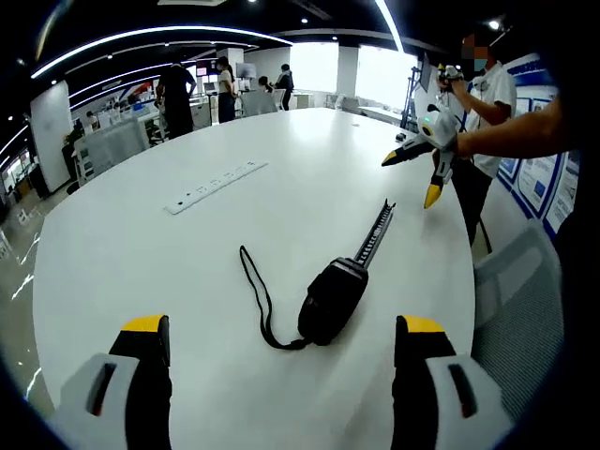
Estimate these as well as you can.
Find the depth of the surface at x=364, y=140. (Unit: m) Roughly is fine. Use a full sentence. Measured from the camera, the surface at x=364, y=140 is 0.86 metres away.
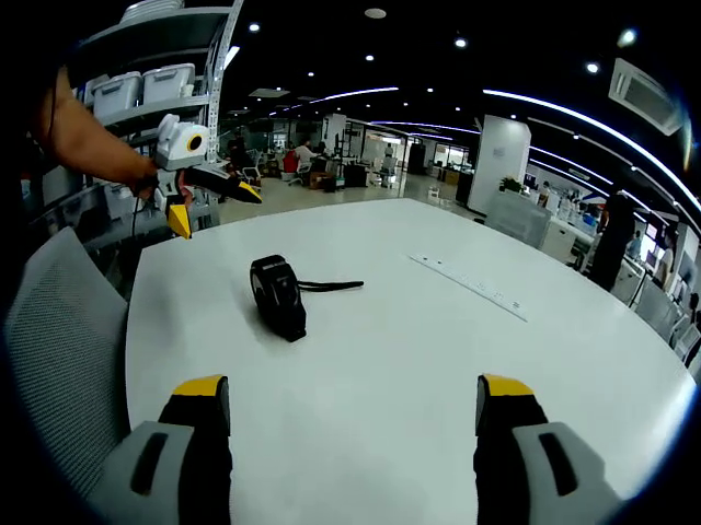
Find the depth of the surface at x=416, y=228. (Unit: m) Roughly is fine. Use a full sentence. Measured from the camera, the surface at x=416, y=228 is 0.72 metres away.
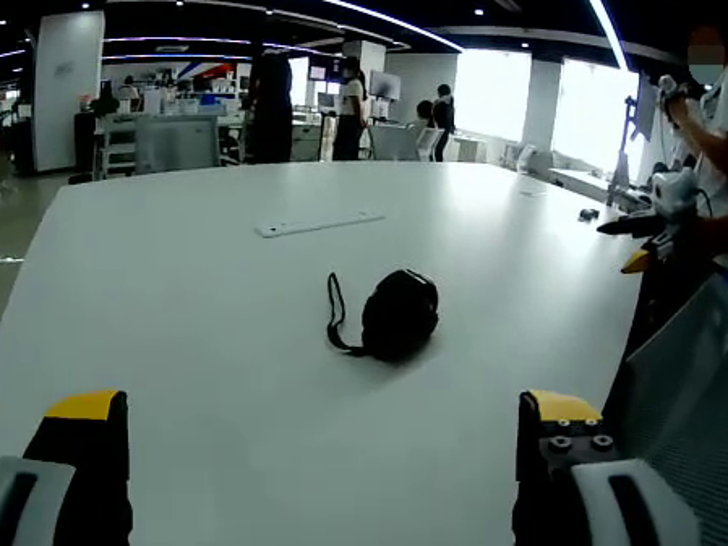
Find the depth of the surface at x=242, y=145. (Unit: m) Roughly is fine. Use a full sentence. Measured from the camera, the surface at x=242, y=145 is 3.14 metres away.
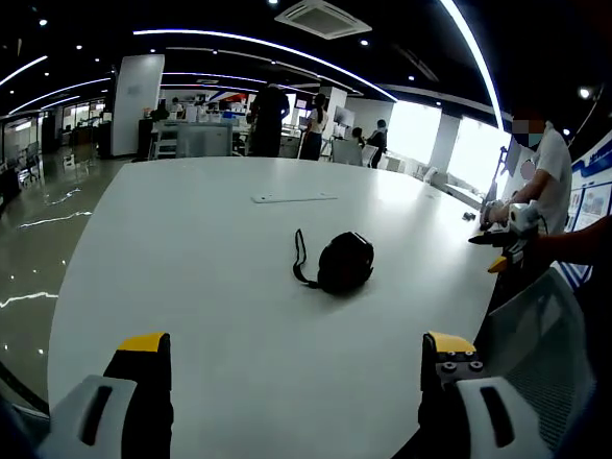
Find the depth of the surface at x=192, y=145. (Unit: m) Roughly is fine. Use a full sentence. Measured from the camera, the surface at x=192, y=145 is 1.42 metres away.
